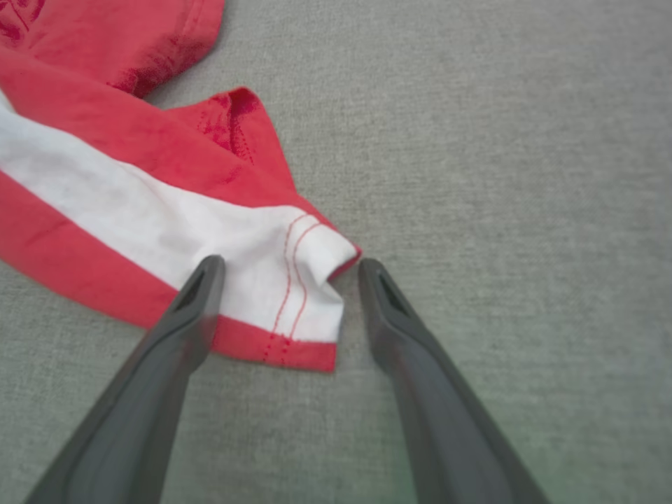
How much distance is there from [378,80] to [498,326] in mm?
104

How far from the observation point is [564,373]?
0.268 ft

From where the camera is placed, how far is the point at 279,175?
0.118 m

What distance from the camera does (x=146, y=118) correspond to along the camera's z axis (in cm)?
12.1

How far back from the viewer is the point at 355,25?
167 millimetres

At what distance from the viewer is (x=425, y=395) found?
6.9 centimetres

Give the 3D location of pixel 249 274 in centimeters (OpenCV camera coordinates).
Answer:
(-2.6, 0.6, 9.9)

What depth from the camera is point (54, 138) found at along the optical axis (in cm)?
9.8

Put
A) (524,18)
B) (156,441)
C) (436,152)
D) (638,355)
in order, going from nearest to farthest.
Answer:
(156,441) < (638,355) < (436,152) < (524,18)

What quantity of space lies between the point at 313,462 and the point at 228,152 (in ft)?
0.330

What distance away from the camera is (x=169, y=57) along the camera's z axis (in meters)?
0.150

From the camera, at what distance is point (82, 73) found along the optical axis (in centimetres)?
13.1

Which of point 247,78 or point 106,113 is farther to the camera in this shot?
point 247,78

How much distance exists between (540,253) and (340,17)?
6.02 inches

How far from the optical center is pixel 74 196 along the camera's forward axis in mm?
98

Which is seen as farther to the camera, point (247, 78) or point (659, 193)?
point (247, 78)

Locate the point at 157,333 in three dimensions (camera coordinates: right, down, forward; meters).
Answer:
(-0.040, 0.018, 0.073)

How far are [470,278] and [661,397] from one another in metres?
0.045

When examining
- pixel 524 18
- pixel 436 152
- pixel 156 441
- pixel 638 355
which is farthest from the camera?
pixel 524 18

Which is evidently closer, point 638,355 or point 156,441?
point 156,441

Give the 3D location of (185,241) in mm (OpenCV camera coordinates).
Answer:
(-47, -3, 102)

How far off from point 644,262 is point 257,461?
0.353 ft

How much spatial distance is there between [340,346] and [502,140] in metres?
0.085
